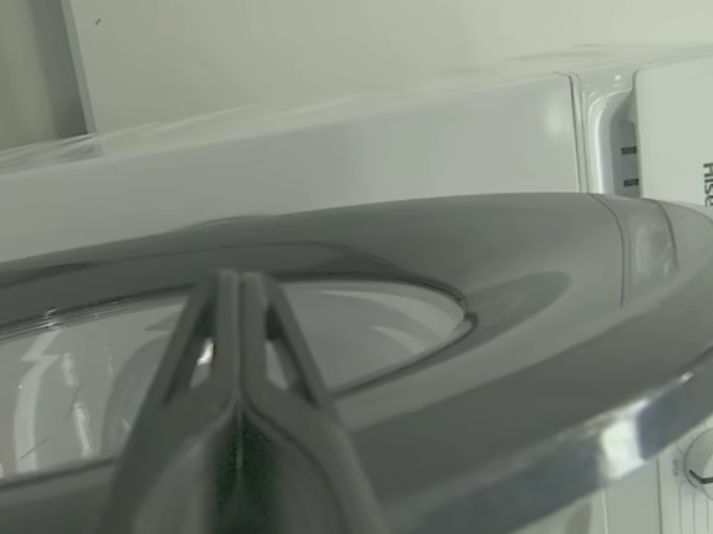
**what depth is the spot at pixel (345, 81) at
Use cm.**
98.0

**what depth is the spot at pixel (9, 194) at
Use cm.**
49.2

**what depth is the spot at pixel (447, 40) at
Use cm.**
96.7

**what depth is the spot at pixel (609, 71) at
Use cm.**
46.6

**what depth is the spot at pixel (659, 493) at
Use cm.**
53.2

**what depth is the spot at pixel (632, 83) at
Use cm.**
46.9

